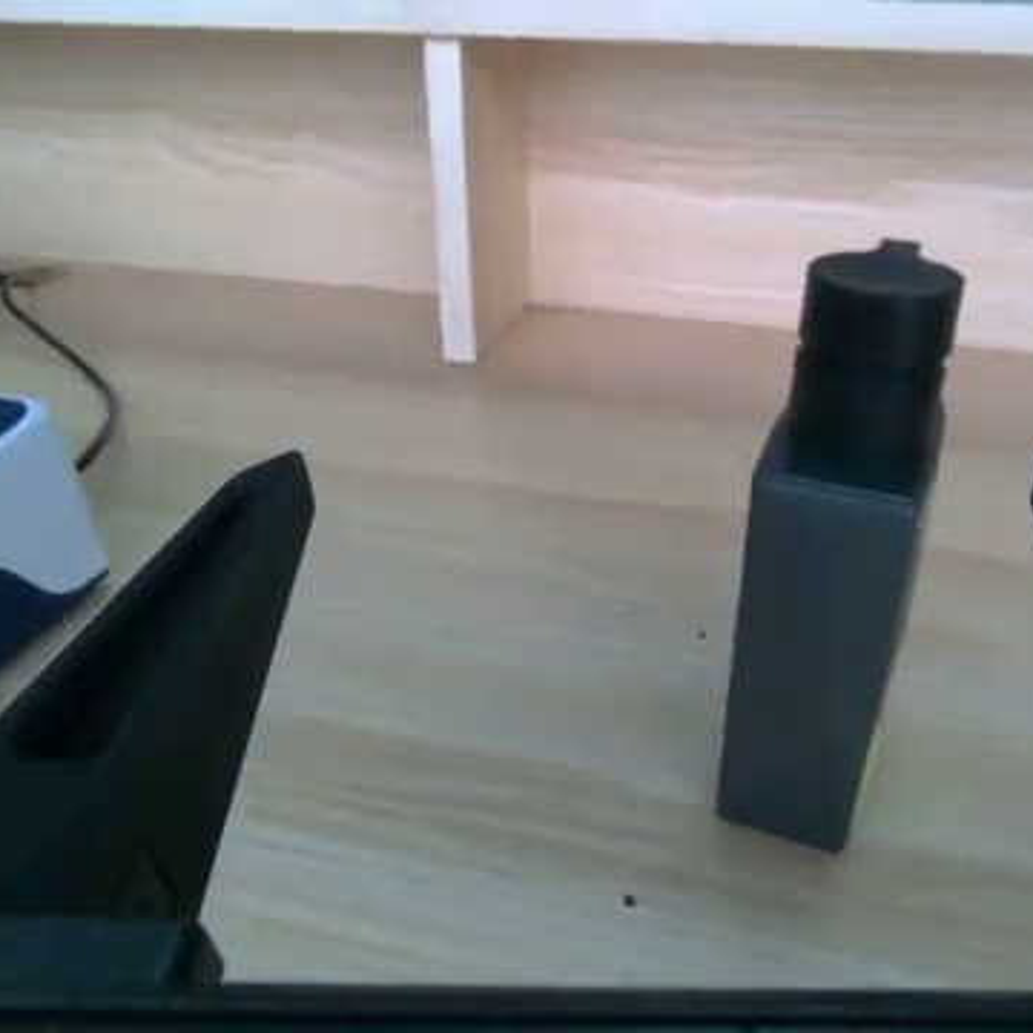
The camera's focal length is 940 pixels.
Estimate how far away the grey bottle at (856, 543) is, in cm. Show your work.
Physical size ~ 3.4 cm
Edge pixels: (746, 521), (918, 556)
Size in the image = sqrt((918 - 746)**2 + (556 - 521)**2) = 176 px
Depth = focal length * physical size / size in the image = 940 * 3.4 / 176 = 18.2 cm
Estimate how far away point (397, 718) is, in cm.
27.3
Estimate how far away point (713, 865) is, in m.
0.230
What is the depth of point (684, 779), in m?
0.254
